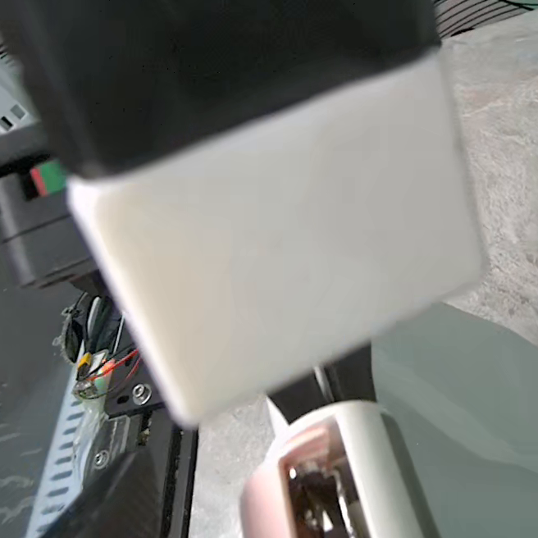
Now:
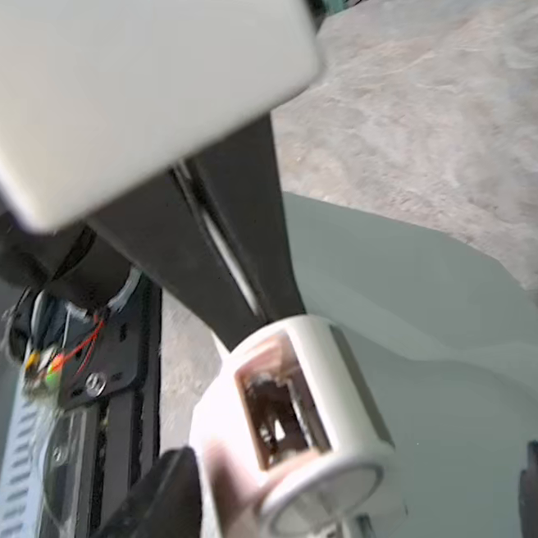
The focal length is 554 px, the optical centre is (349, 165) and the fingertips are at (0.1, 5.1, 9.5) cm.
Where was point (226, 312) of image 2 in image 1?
[290, 389]
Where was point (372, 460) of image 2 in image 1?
out of view
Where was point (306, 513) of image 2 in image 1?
out of view
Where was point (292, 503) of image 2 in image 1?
out of view
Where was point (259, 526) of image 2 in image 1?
out of view
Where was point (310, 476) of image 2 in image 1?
out of view
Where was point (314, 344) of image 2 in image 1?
[365, 439]
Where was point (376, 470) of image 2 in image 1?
out of view
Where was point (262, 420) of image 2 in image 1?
[306, 508]
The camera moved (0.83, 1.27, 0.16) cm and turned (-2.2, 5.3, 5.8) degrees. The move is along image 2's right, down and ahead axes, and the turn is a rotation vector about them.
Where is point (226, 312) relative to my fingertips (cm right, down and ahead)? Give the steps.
Match in image 1: (290, 389)
Lens distortion: small, but non-square pixels can throw off triangulation
Estimated depth ≈ 13.3 cm
Right of the camera ≈ -2.9 cm
Down from the camera ≈ 3.3 cm
From the fingertips = (right, down, depth) - fingertips = (-2.9, 3.3, 13.3) - (0.1, 5.1, 9.5) = (-3.0, -1.8, 3.8) cm
Between the fingers? no
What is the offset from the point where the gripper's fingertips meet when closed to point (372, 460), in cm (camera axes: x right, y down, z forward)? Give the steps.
Match in image 1: out of view, so can't triangulate
Estimated depth ≈ 9.9 cm
Right of the camera ≈ 0.4 cm
Down from the camera ≈ 4.9 cm
From the fingertips = (right, down, depth) - fingertips = (0.4, 4.9, 9.9) - (0.1, 5.1, 9.5) = (0.3, -0.2, 0.4) cm
Between the fingers? yes
